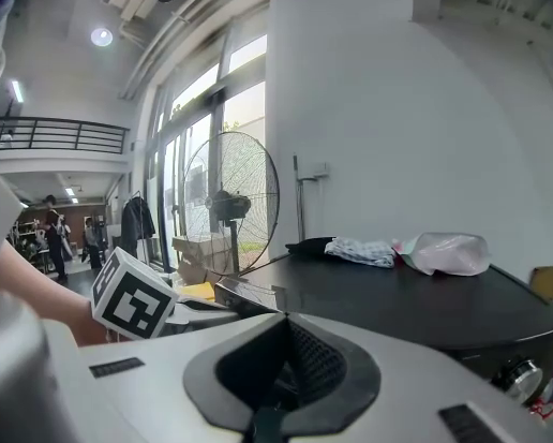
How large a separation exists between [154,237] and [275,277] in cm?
340.6

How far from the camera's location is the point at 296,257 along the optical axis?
0.465 m

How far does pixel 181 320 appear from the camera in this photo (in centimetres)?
15.3

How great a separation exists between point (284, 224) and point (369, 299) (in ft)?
2.731

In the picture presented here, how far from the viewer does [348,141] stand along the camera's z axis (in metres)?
0.811

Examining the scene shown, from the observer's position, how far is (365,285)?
9.55 inches

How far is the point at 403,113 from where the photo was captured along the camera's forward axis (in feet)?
2.109

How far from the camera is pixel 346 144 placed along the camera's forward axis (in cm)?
82.0

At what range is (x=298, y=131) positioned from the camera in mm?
962

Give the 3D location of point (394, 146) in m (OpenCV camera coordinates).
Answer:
(0.604, -0.406, 0.686)

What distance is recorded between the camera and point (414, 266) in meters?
0.262

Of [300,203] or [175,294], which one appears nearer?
[175,294]

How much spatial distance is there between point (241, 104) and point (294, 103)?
1.038 m

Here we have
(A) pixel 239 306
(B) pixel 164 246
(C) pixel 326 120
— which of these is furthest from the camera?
(B) pixel 164 246

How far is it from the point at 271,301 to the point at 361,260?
0.836 feet

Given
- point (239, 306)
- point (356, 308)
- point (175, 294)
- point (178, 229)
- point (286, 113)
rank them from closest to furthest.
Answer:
point (175, 294)
point (356, 308)
point (239, 306)
point (286, 113)
point (178, 229)

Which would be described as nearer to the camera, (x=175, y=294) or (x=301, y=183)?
(x=175, y=294)

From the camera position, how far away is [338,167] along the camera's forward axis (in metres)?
0.851

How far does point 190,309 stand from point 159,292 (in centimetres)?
7.7

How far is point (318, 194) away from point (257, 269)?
2.173 ft

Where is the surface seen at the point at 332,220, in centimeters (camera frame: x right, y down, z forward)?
(31.5, -0.9, 87.8)

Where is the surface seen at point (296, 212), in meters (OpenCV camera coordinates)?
(0.119, -0.053, 0.971)
